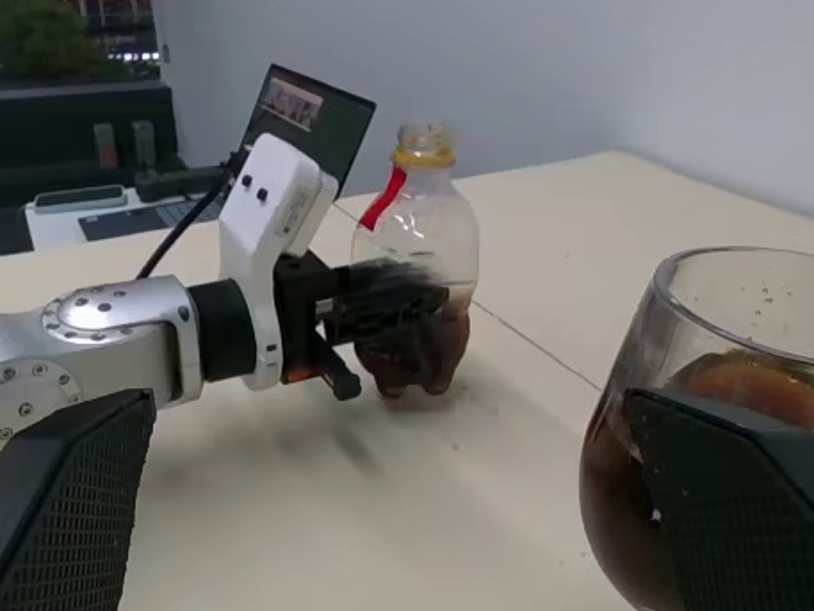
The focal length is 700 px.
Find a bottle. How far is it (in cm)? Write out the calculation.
Pixel: (421, 227)
Edges: (353, 260), (478, 260)
Size in pixels = 478 - 353 = 125 px
True size ≈ 6.6 cm
Distance from the camera = focal length · true size / size in pixels = 700 · 6.6 / 125 = 37.0 cm
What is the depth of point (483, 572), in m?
0.31
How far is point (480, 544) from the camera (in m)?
0.32
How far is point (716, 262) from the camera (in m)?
0.19
